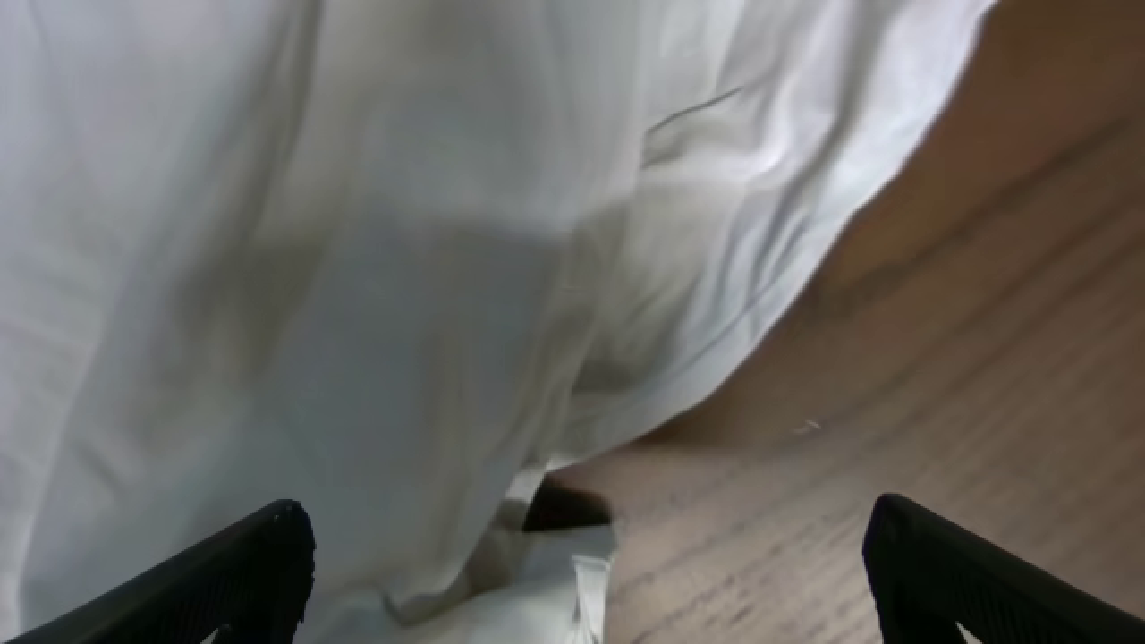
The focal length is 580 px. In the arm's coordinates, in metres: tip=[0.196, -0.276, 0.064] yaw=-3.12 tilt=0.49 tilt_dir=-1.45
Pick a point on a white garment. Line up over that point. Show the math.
White garment: at (415, 233)
Spot straight below the gripper: (587, 449)
Gap right in the picture ≈ -0.051 m
Gap up in the picture ≈ 0.062 m
Picture right, in the arm's axes = (cos(yaw), sin(yaw)) = (cos(-3.12), sin(-3.12)) = (-1.000, -0.022)
Picture up, in the arm's axes = (-sin(yaw), cos(yaw)) = (0.022, -1.000)
Move = gap right * picture right + gap up * picture up = -0.051 * (-1.000, -0.022) + 0.062 * (0.022, -1.000) = (0.052, -0.061) m
Target = tip + move = (0.196, -0.276) + (0.052, -0.061) = (0.248, -0.337) m
Distance to move = sqrt(0.052^2 + (-0.061)^2) = 0.080 m
Lined up already (within 0.02 m)? 0.080 >= 0.02, so no
